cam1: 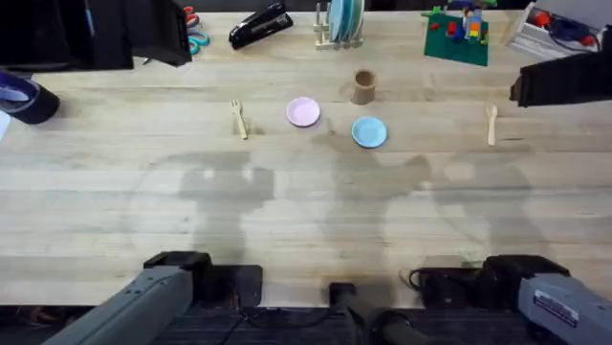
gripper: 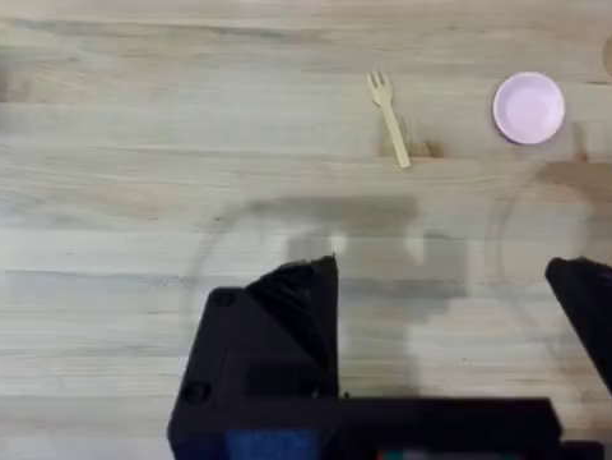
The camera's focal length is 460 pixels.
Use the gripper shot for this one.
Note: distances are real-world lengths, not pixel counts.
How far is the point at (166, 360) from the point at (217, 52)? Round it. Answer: Roughly 34 cm.
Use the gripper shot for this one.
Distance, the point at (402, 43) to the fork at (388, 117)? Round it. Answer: Roughly 9 cm.
